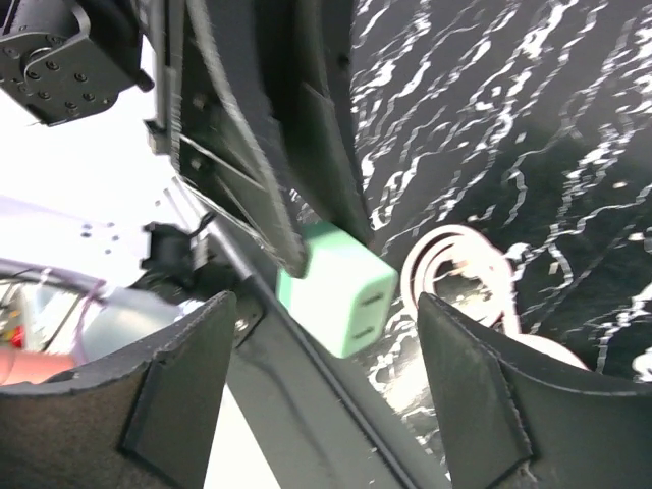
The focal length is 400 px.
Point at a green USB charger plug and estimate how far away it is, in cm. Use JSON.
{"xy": [340, 303], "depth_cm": 14.7}
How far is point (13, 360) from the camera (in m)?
0.71
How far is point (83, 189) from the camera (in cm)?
70.5
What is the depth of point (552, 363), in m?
0.08
